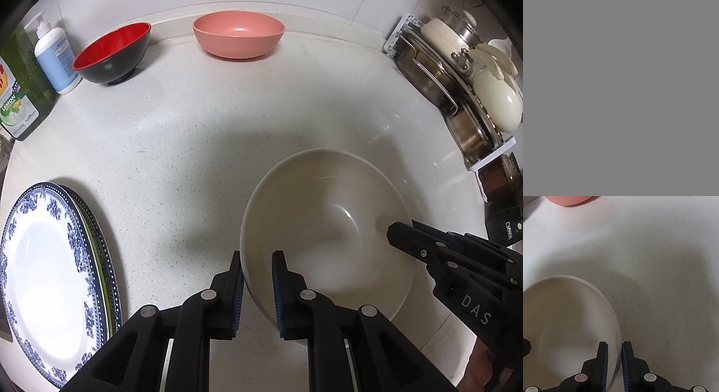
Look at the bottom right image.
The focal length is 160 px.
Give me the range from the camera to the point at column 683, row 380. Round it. 13 centimetres
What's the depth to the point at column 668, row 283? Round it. 17 centimetres
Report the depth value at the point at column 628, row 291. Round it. 18 centimetres
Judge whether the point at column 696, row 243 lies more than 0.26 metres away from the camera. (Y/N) N
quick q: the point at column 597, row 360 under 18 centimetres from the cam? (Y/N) Y
